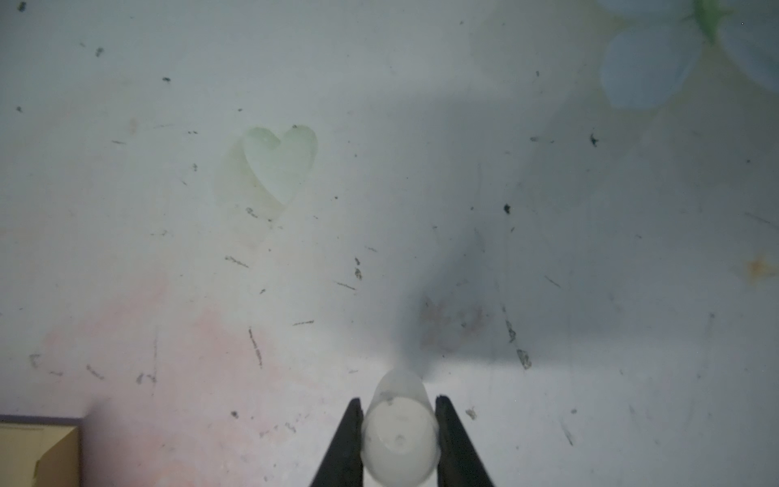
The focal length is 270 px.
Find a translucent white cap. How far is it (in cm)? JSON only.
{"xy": [401, 452], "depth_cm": 7.7}
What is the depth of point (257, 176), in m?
0.123
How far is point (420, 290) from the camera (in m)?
0.121
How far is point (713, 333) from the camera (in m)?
0.116
